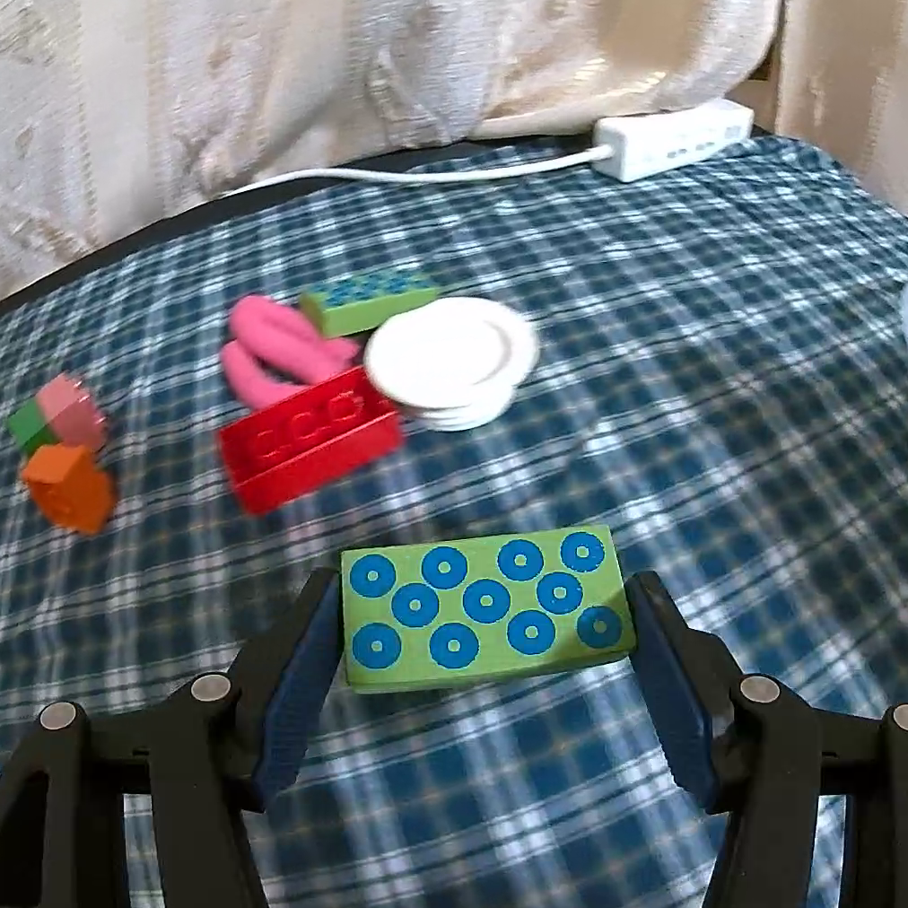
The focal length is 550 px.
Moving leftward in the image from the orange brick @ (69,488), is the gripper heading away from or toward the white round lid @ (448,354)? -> Away from
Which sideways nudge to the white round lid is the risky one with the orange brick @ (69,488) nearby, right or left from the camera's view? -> Left
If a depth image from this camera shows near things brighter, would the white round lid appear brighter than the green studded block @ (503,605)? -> No
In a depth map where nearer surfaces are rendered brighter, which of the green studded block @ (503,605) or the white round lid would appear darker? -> The white round lid
